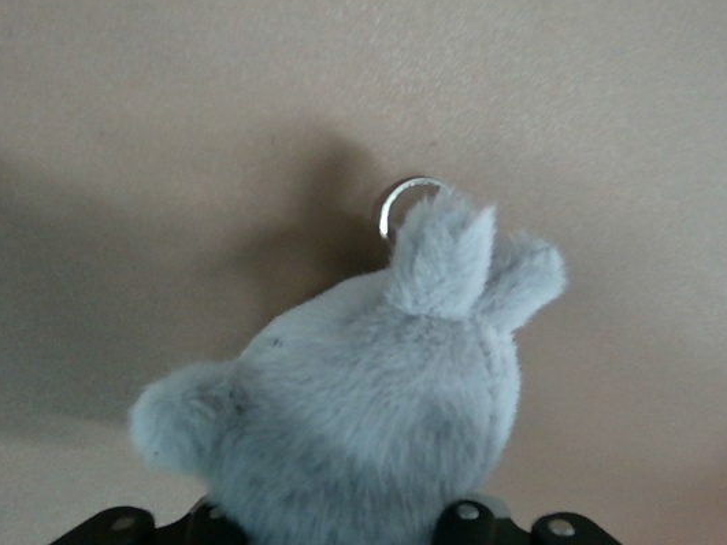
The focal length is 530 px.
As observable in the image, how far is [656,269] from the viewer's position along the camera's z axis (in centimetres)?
18.5

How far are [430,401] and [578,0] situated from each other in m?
0.11

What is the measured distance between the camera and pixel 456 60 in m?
0.14

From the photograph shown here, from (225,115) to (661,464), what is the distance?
248mm

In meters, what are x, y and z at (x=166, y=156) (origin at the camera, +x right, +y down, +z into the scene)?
(-0.047, -0.028, 0.130)

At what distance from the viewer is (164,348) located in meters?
0.15

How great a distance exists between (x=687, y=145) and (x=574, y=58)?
0.178 feet

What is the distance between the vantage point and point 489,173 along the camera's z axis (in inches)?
5.99

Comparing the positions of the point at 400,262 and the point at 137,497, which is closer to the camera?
the point at 400,262

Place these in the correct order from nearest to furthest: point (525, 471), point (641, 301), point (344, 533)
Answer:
point (344, 533), point (641, 301), point (525, 471)

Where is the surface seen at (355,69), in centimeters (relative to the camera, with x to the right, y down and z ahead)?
(-0.2, -5.0, 13.1)

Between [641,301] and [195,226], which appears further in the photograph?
[641,301]

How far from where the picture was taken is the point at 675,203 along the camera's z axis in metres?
0.17

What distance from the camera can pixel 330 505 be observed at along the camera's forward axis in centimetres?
10.6

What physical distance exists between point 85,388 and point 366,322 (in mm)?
90

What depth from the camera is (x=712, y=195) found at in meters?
0.18

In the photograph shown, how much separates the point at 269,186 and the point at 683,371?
0.19 metres

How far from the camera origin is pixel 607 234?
0.17 metres

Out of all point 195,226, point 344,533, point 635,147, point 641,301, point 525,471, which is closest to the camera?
point 344,533

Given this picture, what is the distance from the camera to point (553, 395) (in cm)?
20.2

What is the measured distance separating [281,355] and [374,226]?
0.05m

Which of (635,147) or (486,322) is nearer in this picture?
(486,322)

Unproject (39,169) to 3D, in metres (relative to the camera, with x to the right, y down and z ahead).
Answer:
(-0.074, -0.023, 0.125)
